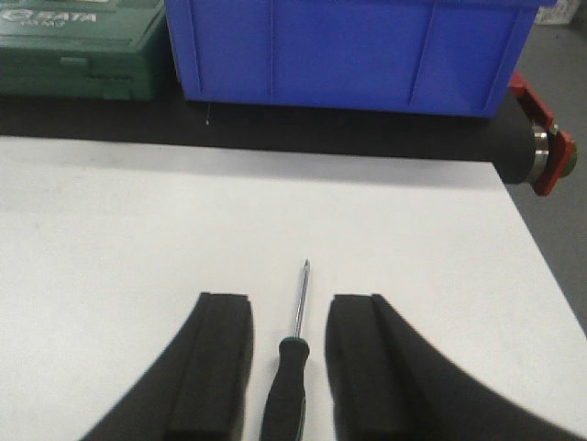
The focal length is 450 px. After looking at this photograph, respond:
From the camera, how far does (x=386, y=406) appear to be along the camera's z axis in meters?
0.077

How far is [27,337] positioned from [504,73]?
0.604 metres

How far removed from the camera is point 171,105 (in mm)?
645

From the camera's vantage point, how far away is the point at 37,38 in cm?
62.1

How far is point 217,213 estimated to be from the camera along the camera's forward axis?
520 millimetres

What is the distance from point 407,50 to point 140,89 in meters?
0.358

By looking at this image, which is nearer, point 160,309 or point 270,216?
point 160,309

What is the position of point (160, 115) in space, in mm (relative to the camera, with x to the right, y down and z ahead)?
(-184, -123, 635)

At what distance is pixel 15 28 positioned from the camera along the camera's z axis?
0.643 m

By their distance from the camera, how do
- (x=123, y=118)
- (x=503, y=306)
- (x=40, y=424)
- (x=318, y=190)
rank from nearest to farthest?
(x=40, y=424)
(x=503, y=306)
(x=318, y=190)
(x=123, y=118)

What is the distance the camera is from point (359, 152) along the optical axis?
2.043ft

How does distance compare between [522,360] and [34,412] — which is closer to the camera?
[34,412]

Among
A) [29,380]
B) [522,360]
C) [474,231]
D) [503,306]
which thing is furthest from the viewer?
[474,231]

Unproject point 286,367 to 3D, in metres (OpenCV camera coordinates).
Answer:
(-0.005, 0.126, 0.352)

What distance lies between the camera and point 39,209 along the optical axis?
516 mm

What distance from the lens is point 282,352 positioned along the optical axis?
36.4 cm

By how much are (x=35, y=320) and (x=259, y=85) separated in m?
0.386

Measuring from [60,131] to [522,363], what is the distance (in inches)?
24.06

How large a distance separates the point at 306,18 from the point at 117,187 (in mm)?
307

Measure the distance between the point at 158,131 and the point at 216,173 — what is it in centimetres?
11.5

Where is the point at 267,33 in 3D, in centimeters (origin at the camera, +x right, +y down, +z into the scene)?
(-3.2, -21.3, 57.4)

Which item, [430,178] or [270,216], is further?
[430,178]

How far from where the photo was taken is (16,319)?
15.85 inches
